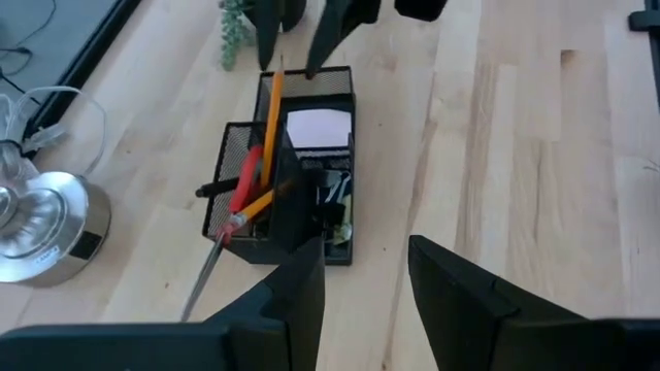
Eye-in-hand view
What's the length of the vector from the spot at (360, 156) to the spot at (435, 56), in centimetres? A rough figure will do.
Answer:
~17 cm.
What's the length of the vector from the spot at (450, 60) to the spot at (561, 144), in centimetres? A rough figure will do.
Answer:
~16 cm.
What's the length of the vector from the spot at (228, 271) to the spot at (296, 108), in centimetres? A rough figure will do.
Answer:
~20 cm.
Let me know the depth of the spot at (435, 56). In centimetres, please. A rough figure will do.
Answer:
~41 cm.
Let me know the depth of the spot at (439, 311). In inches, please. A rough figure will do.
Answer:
~3 in.
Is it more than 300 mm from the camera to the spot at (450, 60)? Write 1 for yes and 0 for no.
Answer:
1
